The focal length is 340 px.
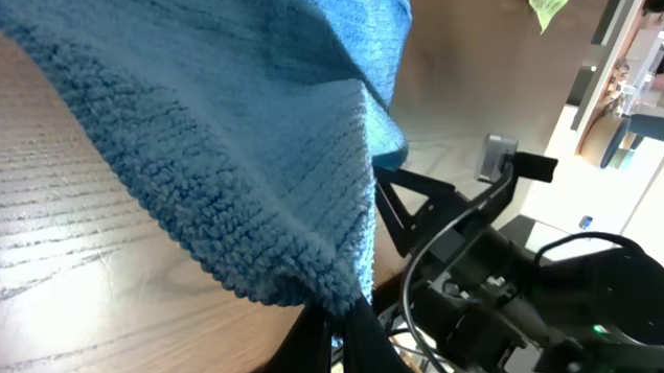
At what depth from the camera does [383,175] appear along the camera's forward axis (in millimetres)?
281

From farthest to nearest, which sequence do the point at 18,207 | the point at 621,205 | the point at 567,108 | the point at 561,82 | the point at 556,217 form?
the point at 556,217 > the point at 621,205 > the point at 567,108 > the point at 561,82 > the point at 18,207

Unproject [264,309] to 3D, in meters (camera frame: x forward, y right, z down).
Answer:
(0.324, -0.065, 0.118)

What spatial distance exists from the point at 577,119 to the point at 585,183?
8.005 feet

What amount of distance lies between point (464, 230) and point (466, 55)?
23.8cm

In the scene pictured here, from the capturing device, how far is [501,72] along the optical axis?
1.559 feet

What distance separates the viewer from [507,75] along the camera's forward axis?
0.50 metres

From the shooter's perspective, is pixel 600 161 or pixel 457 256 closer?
pixel 457 256

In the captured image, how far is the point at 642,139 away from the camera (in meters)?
1.45

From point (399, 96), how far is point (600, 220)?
348.9 centimetres

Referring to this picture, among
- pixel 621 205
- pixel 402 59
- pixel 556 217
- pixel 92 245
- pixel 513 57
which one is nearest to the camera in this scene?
pixel 92 245

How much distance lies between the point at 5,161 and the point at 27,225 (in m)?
0.04

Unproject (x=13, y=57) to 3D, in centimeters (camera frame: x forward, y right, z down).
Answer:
(14.1, -13.3, -5.4)

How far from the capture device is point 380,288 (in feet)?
1.59

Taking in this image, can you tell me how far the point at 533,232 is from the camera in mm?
3211

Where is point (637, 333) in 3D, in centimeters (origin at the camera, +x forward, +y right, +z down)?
(19.2, 17.5, 8.5)

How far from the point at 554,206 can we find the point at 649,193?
66.6cm

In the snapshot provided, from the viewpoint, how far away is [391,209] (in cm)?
28.1

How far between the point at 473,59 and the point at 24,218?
1.427 ft

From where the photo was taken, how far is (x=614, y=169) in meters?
1.16

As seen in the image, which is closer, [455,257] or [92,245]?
[92,245]

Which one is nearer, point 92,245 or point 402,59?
point 92,245

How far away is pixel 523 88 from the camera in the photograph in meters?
0.56
